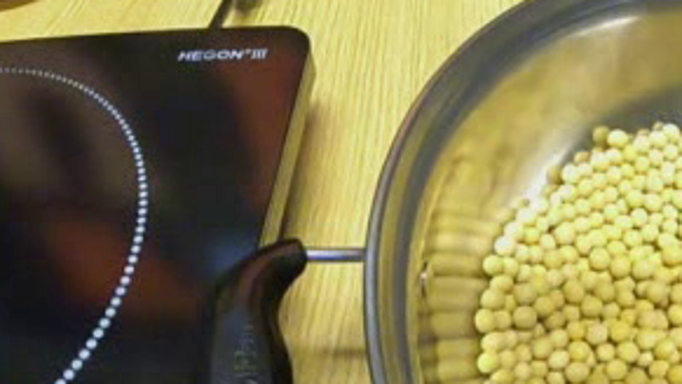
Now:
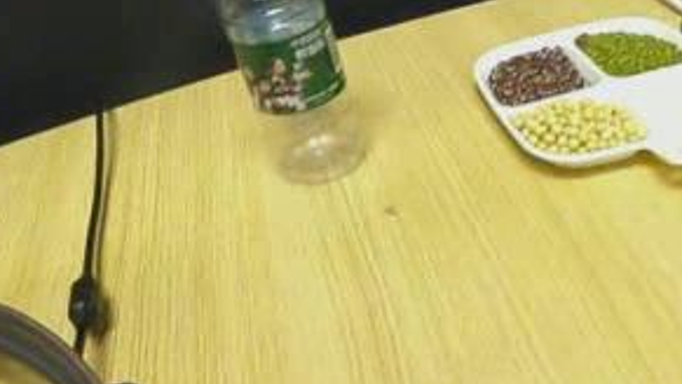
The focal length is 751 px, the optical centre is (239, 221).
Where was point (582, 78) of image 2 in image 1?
out of view
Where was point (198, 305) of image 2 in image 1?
out of view
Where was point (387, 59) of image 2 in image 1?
out of view
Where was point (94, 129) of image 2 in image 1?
out of view
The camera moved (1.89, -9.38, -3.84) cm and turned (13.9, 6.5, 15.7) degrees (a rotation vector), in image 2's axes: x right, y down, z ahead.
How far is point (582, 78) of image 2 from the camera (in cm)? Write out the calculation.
In image 1: out of view, so can't triangulate
Depth by eye ~ 46.1 cm
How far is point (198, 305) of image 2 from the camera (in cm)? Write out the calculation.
In image 1: out of view, so can't triangulate
Depth by eye ~ 42.2 cm
